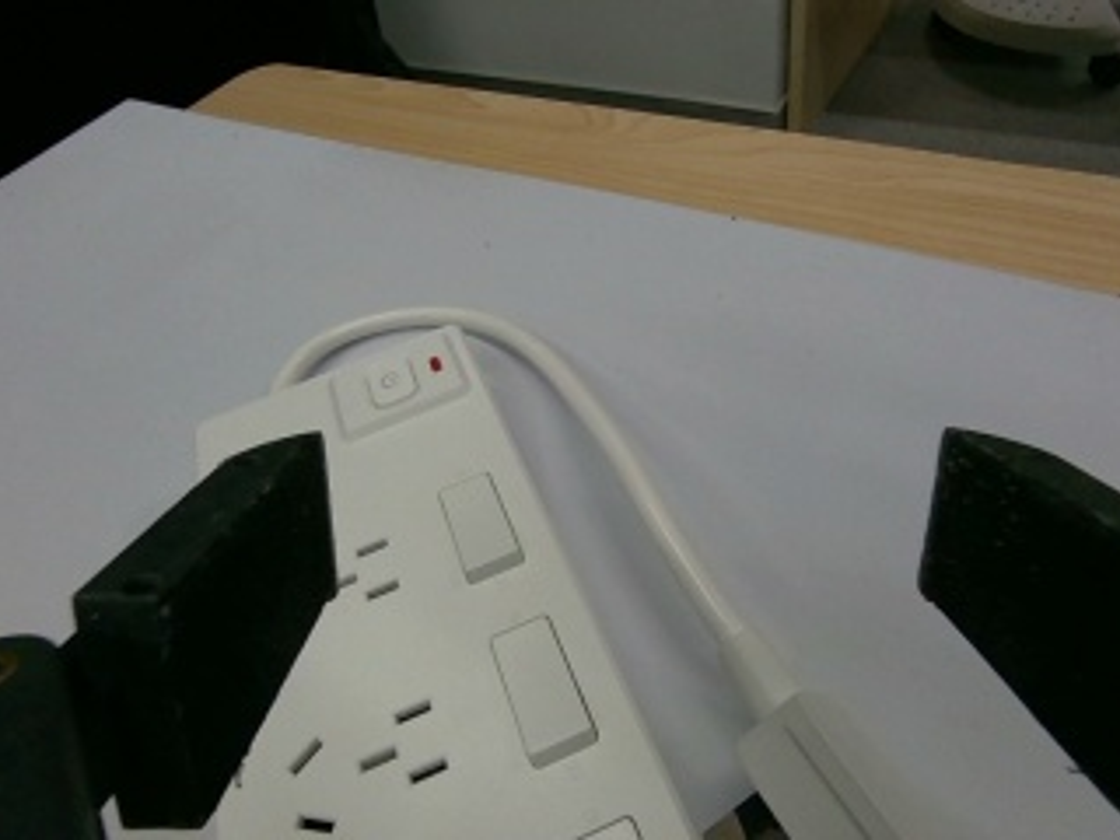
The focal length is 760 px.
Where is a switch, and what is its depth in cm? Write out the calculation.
Position in the image: (554, 726)
Opposite edges: (515, 631), (566, 754)
Apparent size = √((566 − 515)² + (754 − 631)²) = 133 px
Actual size ≈ 2.7 cm
Distance = focal length × actual size / apparent size = 760 × 2.7 / 133 = 15.4 cm
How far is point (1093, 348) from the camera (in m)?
0.216
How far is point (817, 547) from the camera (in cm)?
19.1
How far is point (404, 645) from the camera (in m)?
0.166
